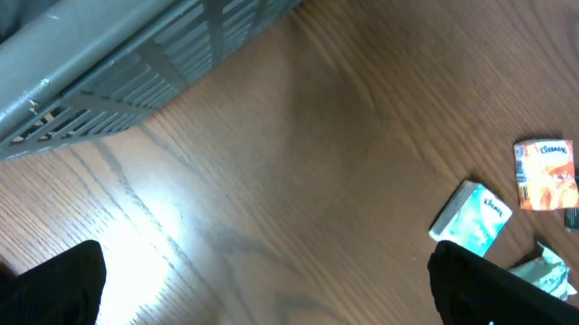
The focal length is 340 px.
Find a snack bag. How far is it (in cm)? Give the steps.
Location: (545, 156)
Endpoints: (543, 141), (550, 209)
Span in pixels = sqrt((550 - 543)^2 + (209 - 141)^2) = 68 px
Actual span ≈ 7.3 cm
Depth = focal length * actual span / span in pixels = 340 * 7.3 / 68 = 36.5 cm
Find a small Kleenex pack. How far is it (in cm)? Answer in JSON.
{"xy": [475, 214], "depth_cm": 34.7}
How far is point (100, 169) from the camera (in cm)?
34.4
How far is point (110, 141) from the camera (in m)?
0.34
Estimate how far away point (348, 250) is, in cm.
36.5
